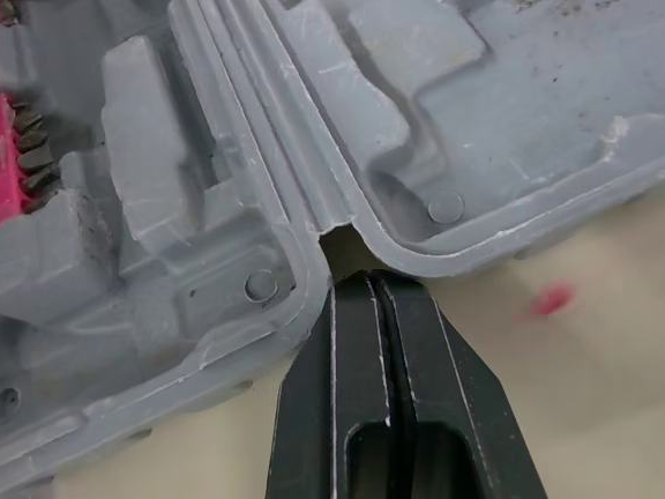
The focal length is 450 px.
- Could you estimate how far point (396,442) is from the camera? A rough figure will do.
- Around 6 centimetres.
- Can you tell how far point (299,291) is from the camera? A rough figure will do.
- The depth is 9 centimetres.
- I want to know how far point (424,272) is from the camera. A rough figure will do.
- 8 centimetres from the camera.
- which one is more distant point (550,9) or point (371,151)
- Point (550,9) is deeper.
